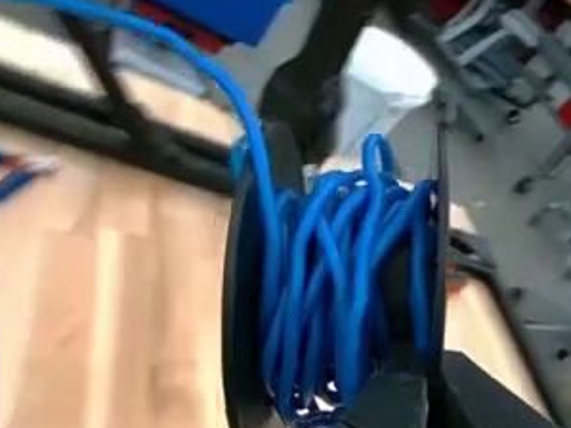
**How much distance separates the camera from pixel (495,214), in centimeters?**
313.8

**How much distance separates the camera from pixel (184,234), in centimeters?**
62.1

**How much distance separates the camera from pixel (375,348), in centimeters?**
11.4

**How much distance separates the camera from pixel (235,363), in centimeters?**
11.6

**How much distance separates the camera from pixel (409,235), in centimeters?**
11.5

**How much distance separates the camera from pixel (109,127), in centimeters?**
65.9

**Distance of pixel (356,276) from the lens, in centimeters?**
11.3

